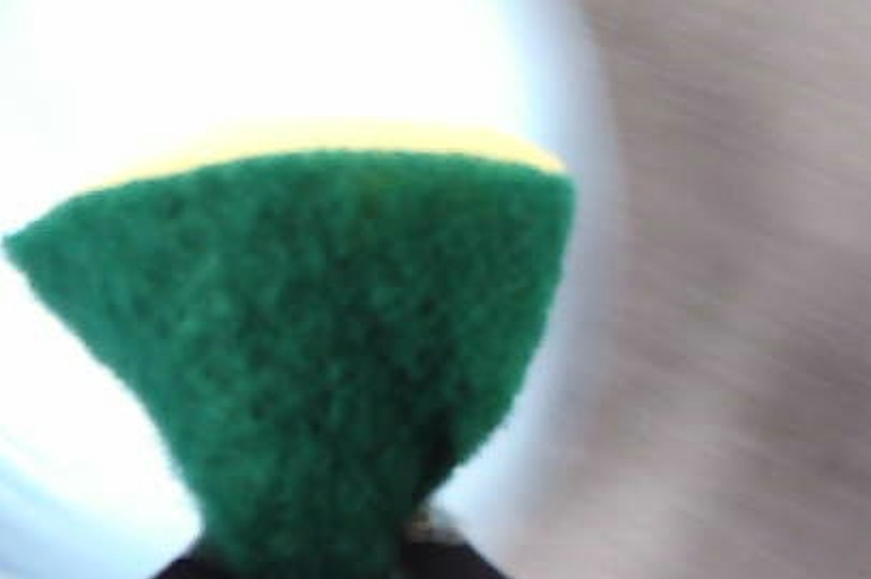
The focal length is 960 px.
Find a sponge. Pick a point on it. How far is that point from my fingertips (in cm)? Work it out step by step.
Where the fingertips would meet: at (325, 470), depth ≈ 13.4 cm
Sponge: at (320, 314), depth ≈ 9.0 cm
Forward = object depth - fingertip depth = 9.0 - 13.4 = -4.4 cm
Right of the fingertips ≈ 0.0 cm
Down from the fingertips ≈ -2.3 cm
Straight-line distance = sqrt(forward^2 + right^2 + down^2) = sqrt((-4.4)^2 + 0.0^2 + (-2.3)^2) = 5.0 cm
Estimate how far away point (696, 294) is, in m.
0.282
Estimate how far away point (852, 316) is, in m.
0.268
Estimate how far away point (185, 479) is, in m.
0.095
